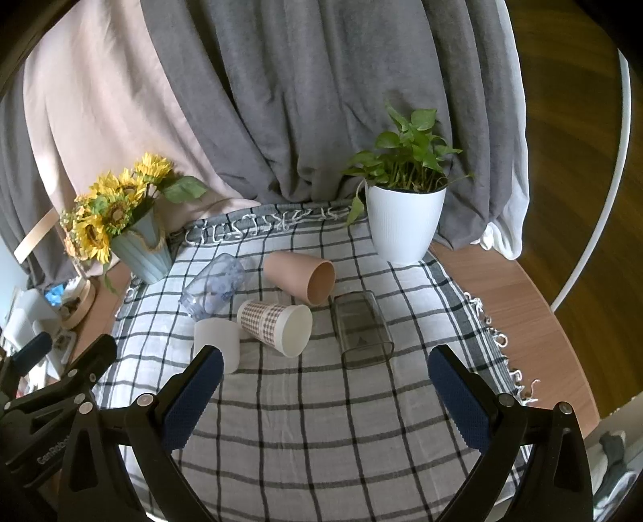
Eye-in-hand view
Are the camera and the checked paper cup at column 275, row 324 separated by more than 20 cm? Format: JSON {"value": true}
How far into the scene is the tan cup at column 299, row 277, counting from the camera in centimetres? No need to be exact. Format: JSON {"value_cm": 36}
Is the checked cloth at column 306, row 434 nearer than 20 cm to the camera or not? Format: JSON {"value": false}
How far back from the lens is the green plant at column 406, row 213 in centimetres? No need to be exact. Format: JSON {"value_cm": 35}
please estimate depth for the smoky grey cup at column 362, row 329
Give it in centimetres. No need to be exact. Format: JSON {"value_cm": 35}
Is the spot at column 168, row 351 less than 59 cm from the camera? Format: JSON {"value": true}
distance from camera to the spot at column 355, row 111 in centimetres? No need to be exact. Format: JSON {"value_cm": 43}
